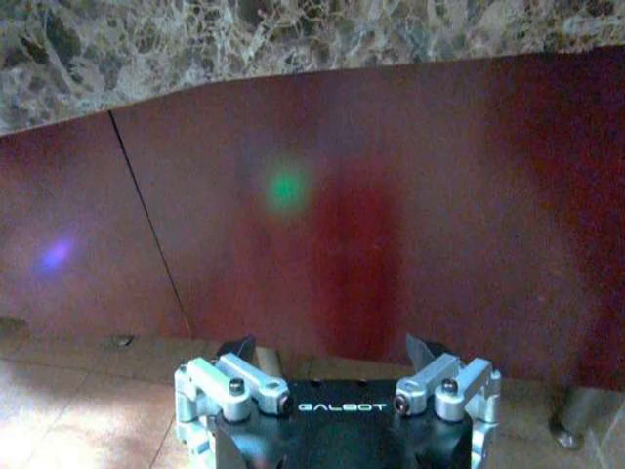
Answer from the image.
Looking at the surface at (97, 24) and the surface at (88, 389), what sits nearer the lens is the surface at (97, 24).
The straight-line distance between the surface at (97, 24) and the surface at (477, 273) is 0.504 meters.
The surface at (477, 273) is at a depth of 0.457 meters.
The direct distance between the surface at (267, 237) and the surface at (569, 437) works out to 0.682 meters.
